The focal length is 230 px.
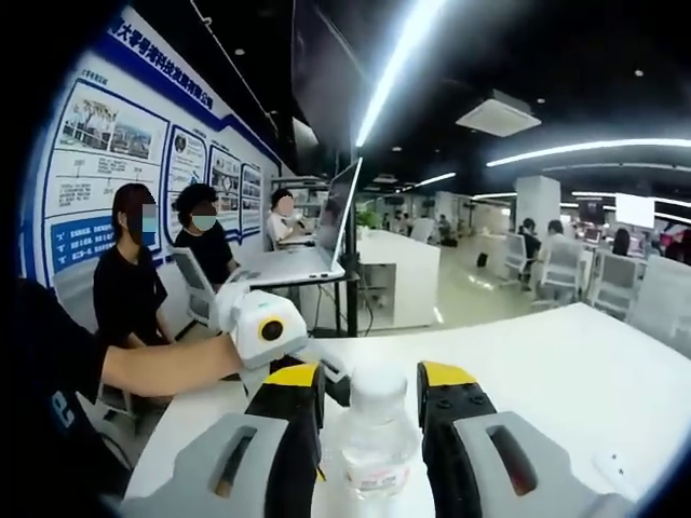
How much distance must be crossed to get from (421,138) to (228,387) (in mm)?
4696

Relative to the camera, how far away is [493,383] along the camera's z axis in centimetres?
31.5

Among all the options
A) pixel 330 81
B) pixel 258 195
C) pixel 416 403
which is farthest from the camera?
pixel 258 195

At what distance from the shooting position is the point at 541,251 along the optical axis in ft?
7.301

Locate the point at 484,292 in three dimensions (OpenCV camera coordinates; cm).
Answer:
(174.2, 43.3, 305.0)

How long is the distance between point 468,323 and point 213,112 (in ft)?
12.007

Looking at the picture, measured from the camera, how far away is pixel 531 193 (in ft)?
13.337

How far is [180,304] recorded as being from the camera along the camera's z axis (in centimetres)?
159.6

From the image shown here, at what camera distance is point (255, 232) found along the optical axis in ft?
12.100

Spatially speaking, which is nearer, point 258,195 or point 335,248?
point 335,248

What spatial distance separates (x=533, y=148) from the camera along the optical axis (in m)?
3.059

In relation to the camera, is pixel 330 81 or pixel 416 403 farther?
pixel 330 81

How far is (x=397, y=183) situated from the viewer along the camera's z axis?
5105mm

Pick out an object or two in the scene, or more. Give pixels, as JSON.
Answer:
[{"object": "bottle", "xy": [378, 432]}, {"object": "table", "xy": [561, 367]}]

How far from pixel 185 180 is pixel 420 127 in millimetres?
3672

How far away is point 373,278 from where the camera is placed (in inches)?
84.76

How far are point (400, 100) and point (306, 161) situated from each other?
241.7 cm

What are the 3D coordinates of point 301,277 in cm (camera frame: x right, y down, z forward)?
(-13.3, 3.0, 46.4)
